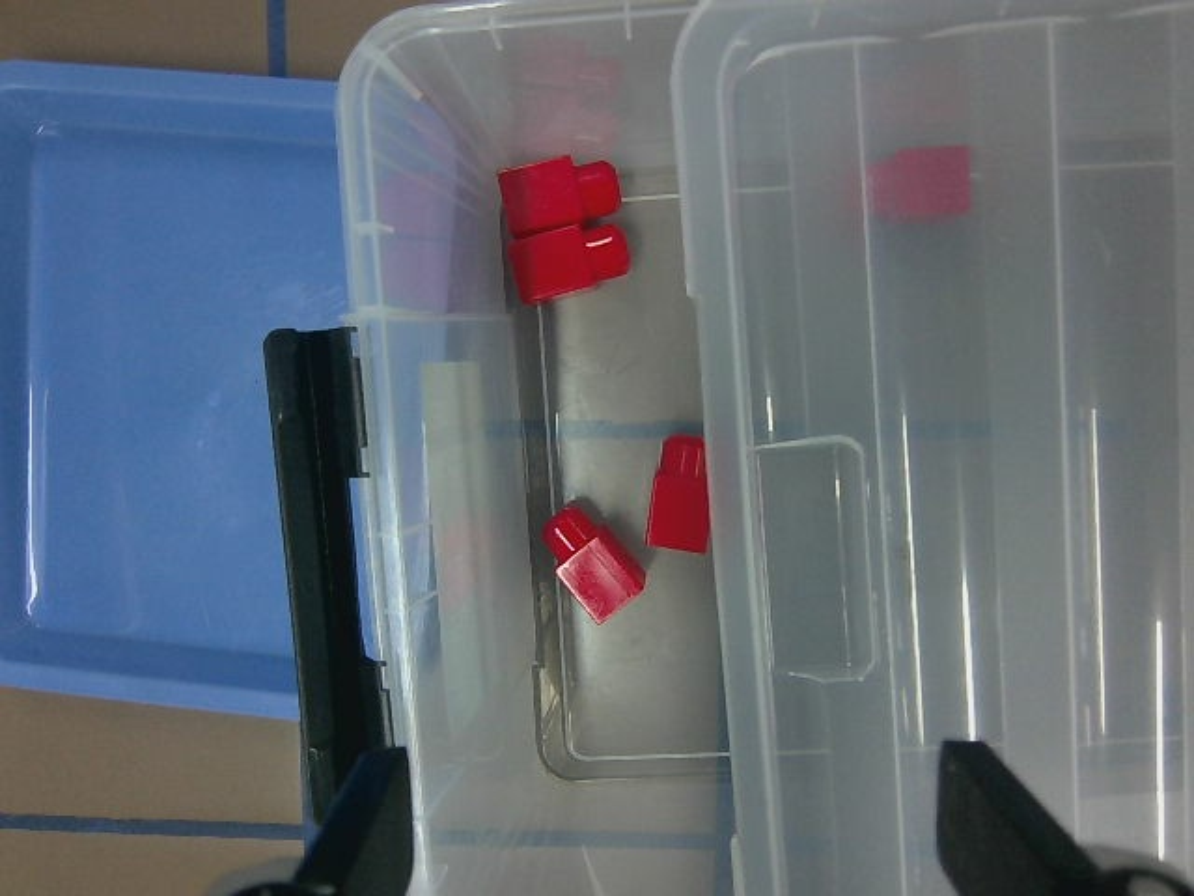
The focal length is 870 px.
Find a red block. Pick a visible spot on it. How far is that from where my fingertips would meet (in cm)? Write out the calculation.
Where the fingertips would meet: at (669, 762), depth ≈ 16.0 cm
Red block: at (599, 570), depth ≈ 43.8 cm
Forward = object depth - fingertip depth = 43.8 - 16.0 = 27.8 cm
Right of the fingertips ≈ -1.4 cm
Down from the fingertips ≈ 0.3 cm
Total distance = √(forward² + right² + down²) = √(27.8² + (-1.4)² + 0.3²) = 27.8 cm
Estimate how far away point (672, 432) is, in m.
0.462
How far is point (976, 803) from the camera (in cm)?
12.9
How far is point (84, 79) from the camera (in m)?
0.439
